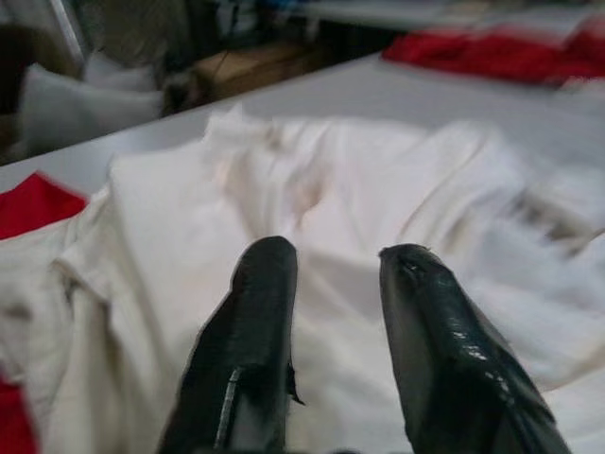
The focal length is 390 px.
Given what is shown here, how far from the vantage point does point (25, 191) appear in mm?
349

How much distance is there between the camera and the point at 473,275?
6.93 inches

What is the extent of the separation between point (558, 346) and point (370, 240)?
0.090m

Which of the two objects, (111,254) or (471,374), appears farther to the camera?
(111,254)

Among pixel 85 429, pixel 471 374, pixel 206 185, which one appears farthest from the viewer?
pixel 206 185

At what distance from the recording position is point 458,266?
17.7cm

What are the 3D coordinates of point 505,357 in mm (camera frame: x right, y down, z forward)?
(32, 21, 62)

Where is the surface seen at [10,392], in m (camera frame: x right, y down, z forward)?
(-0.151, 0.082, 0.195)

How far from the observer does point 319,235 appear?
17.7 cm

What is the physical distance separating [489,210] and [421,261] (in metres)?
0.143

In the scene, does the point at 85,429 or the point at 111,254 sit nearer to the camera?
the point at 85,429

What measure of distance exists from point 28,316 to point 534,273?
26.4 centimetres

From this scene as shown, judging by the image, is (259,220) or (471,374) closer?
(471,374)

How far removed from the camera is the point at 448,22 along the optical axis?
29.76 inches

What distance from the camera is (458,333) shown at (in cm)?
6.4

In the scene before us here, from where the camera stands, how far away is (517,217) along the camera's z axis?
0.256 m

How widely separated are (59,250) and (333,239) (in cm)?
17.5

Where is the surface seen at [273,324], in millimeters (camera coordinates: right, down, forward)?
(-5, 16, 66)

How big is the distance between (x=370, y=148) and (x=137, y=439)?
203 millimetres

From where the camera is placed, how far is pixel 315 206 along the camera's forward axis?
7.95 inches

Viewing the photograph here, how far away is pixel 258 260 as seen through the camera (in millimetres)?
82

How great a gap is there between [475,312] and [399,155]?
0.188 m

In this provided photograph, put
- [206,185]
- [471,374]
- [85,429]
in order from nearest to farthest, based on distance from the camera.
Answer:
[471,374] → [85,429] → [206,185]
